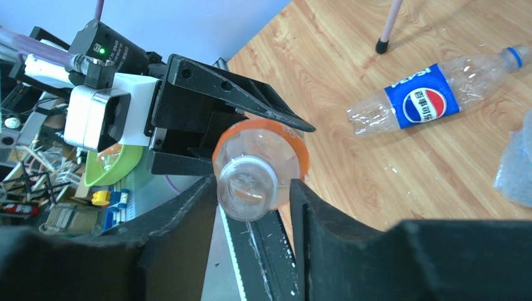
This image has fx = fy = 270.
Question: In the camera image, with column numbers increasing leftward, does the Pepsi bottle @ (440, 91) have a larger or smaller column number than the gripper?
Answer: smaller

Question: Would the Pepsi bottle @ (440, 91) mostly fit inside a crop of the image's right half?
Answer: yes

